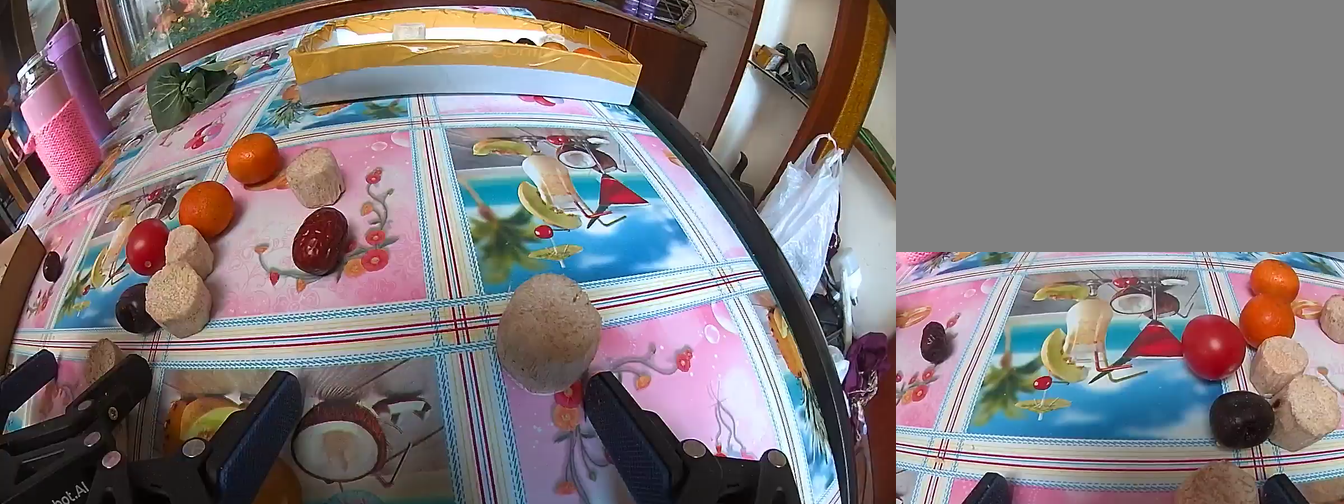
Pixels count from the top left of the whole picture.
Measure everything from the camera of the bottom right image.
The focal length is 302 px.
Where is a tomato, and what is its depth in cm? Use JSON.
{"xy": [1214, 346], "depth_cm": 12.9}
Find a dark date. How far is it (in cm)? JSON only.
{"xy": [934, 341], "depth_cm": 14.5}
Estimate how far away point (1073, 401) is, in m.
0.138
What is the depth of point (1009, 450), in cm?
12.2
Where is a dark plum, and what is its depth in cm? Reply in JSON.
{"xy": [1241, 420], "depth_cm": 11.1}
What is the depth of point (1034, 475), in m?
0.116
